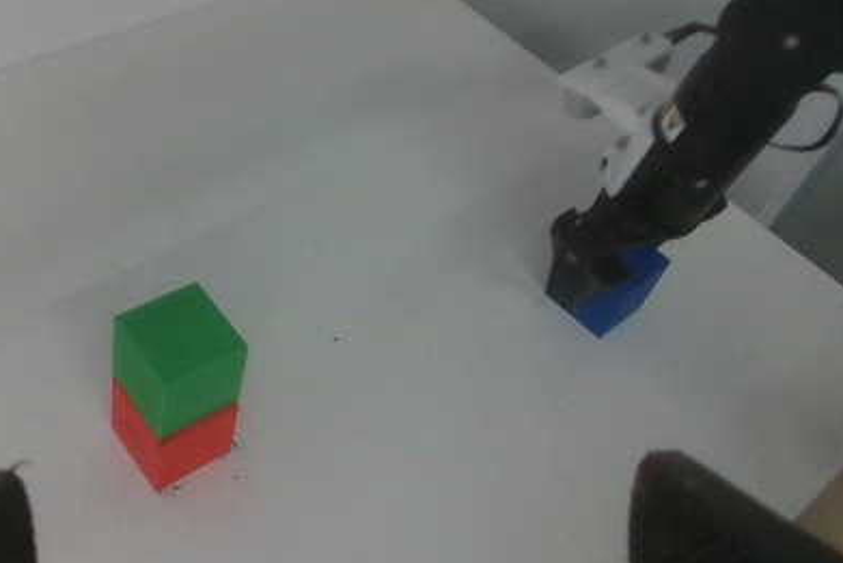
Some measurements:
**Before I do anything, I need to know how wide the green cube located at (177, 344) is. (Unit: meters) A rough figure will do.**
Somewhere near 0.07 m.

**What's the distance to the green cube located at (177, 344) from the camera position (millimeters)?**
478 mm.

